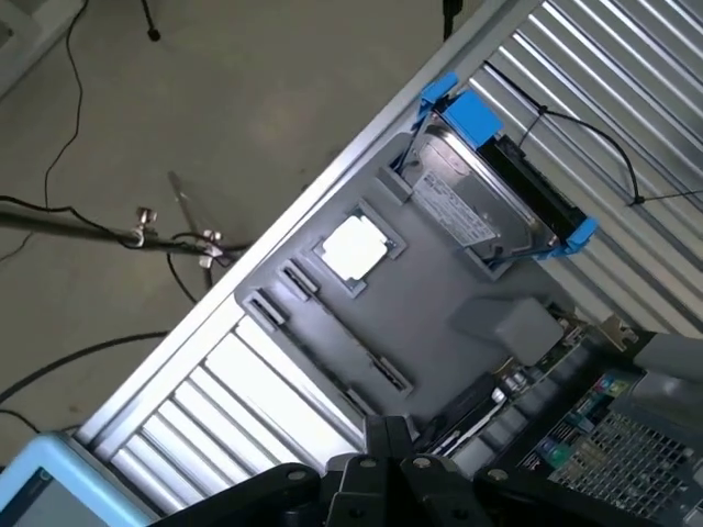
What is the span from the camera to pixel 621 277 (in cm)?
37.8

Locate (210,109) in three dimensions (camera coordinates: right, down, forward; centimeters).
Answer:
(-40.5, -46.0, 124.1)

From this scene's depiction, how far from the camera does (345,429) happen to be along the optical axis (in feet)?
1.225

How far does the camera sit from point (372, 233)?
0.356 meters

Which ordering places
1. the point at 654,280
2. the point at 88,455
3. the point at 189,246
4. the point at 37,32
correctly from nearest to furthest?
the point at 88,455, the point at 654,280, the point at 189,246, the point at 37,32

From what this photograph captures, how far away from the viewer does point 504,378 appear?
0.992 ft

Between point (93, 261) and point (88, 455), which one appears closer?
point (88, 455)

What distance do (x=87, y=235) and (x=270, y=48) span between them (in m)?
1.016

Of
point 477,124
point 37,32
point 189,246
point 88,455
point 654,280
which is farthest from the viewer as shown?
point 37,32

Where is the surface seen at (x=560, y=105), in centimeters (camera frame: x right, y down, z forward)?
(18.8, -14.6, 38.3)

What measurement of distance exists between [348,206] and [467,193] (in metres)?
0.129

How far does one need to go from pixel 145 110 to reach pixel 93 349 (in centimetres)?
94.1

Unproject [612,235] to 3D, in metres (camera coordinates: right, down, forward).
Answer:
(0.232, -0.029, 0.379)

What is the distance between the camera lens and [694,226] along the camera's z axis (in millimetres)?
378

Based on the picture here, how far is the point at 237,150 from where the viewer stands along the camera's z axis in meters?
1.232

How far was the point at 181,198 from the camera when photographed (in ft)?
3.916

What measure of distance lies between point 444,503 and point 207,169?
1.264 meters

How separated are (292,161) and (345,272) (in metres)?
0.939

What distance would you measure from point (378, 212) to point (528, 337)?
0.584 feet

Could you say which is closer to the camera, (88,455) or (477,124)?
(477,124)

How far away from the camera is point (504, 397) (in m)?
0.290

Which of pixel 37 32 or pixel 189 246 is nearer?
pixel 189 246

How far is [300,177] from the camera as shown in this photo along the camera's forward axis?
48.19 inches
